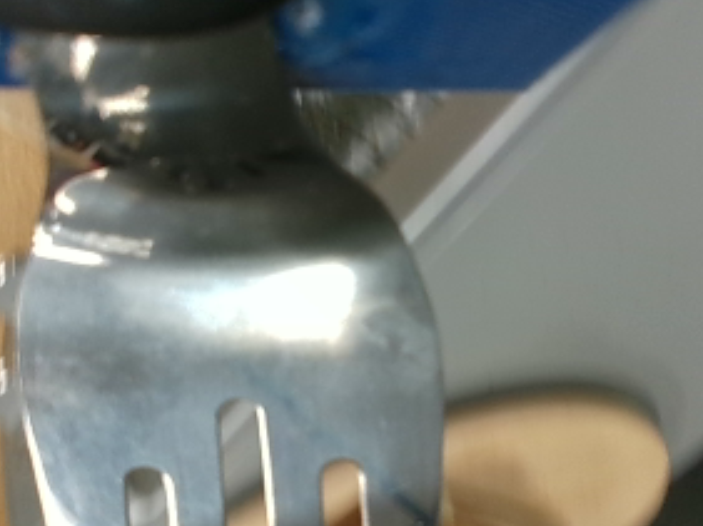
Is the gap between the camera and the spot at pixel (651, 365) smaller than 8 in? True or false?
false

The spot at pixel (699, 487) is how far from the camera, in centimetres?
46.6 cm

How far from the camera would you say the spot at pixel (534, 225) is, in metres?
0.227 m

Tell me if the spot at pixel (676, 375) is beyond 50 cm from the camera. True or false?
false

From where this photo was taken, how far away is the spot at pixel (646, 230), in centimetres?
23.8 cm

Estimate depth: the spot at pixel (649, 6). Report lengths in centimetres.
19.3 cm

